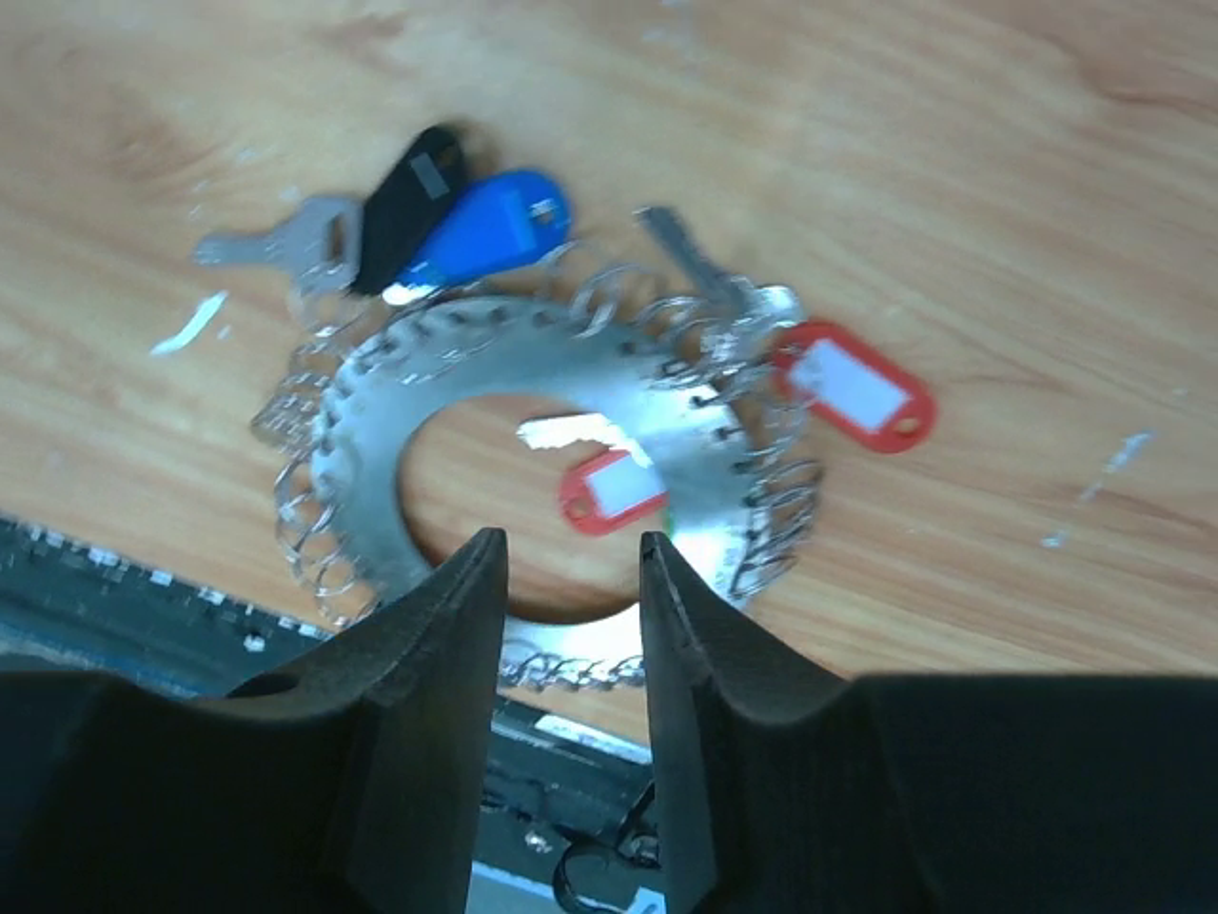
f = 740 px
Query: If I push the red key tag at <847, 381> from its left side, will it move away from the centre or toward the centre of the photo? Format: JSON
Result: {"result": "away from the centre"}
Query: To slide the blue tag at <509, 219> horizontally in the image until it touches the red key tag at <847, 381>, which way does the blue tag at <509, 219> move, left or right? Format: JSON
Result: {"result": "right"}
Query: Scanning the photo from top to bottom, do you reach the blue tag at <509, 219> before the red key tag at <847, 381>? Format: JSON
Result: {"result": "yes"}
